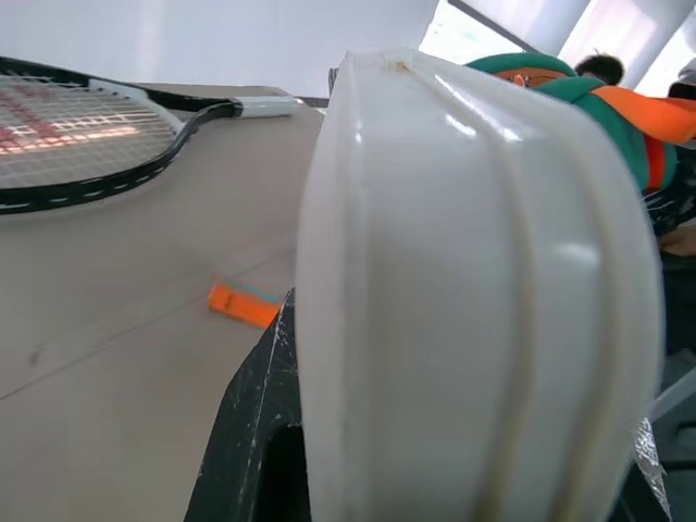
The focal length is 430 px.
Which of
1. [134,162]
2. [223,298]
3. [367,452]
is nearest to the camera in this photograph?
[367,452]

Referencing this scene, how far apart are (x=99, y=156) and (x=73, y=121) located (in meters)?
0.075

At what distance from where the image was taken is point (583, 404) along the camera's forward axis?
67mm

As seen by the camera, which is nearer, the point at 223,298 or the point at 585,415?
the point at 585,415

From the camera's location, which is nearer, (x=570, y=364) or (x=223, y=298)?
(x=570, y=364)

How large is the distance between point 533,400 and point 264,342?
0.044 m

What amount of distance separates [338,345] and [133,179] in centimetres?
39.5

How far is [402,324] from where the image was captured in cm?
6.5

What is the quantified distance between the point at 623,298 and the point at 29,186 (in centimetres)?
39.9

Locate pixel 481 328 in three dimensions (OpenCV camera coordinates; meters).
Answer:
(0.020, 0.010, 0.065)

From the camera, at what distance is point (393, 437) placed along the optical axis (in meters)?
0.063

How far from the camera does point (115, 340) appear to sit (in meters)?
0.266

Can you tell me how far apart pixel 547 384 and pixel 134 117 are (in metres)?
0.562

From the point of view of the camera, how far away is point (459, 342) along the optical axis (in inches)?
2.54

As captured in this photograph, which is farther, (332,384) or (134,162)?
(134,162)

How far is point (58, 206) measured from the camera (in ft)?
1.123

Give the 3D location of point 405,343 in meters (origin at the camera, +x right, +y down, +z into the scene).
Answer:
(0.009, 0.012, 0.064)

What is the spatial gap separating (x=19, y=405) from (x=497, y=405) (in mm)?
246

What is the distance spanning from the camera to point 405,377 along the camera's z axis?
6.4cm

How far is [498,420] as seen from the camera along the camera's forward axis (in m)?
0.064

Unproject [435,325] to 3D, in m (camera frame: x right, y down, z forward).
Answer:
(0.013, 0.010, 0.065)

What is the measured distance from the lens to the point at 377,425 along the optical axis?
63mm

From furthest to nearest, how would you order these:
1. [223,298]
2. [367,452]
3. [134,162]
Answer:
[134,162]
[223,298]
[367,452]
